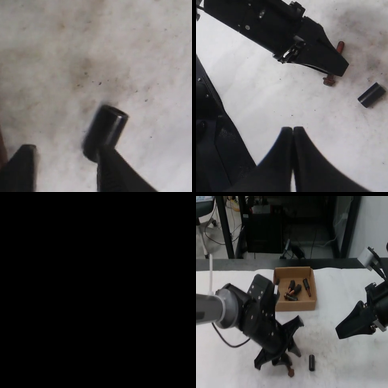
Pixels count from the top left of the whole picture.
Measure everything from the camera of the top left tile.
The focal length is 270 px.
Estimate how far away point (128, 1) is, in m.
0.148
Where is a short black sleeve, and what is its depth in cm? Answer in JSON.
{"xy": [106, 130], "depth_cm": 16.4}
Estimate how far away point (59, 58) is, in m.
0.136
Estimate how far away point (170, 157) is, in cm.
26.7
